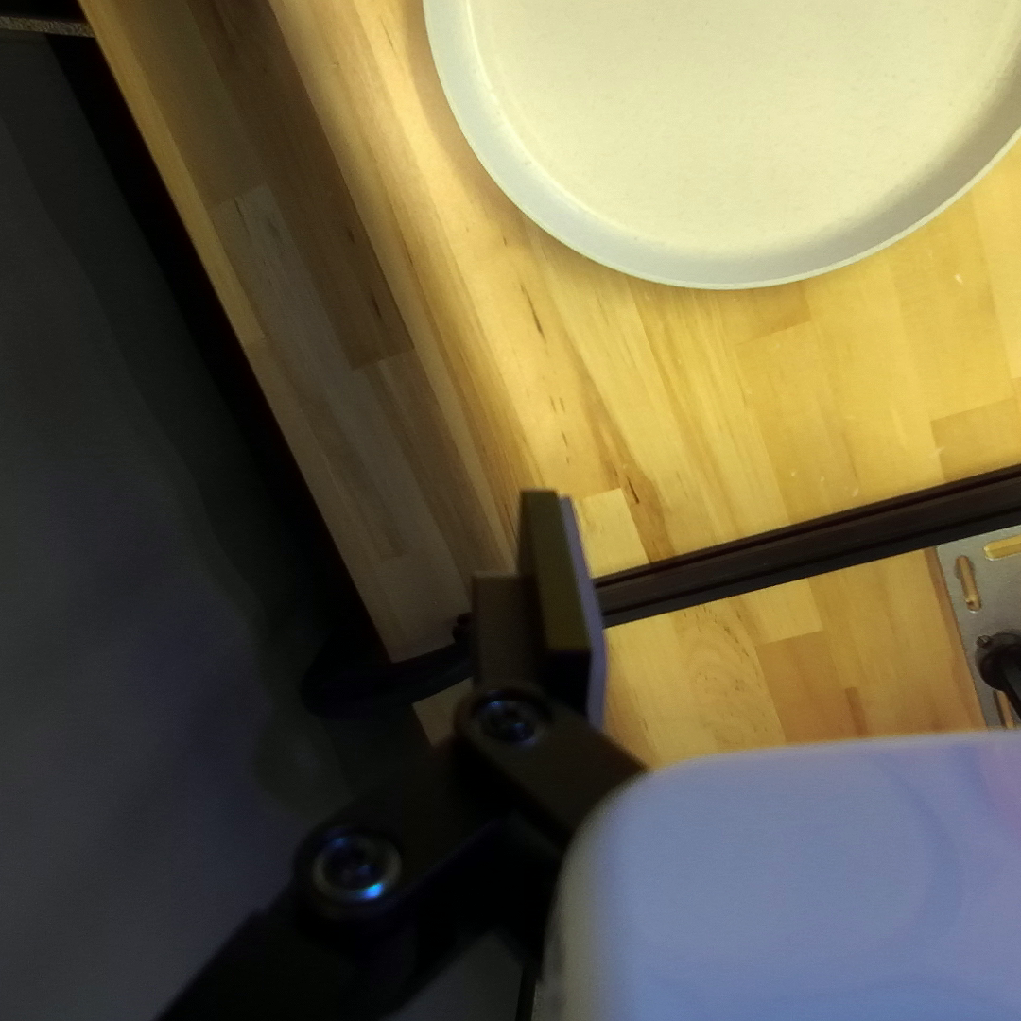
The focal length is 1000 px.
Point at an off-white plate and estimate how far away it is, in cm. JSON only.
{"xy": [728, 140], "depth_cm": 41.7}
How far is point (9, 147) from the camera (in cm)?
55.6
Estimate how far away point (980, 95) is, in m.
0.39
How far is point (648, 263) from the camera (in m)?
0.44
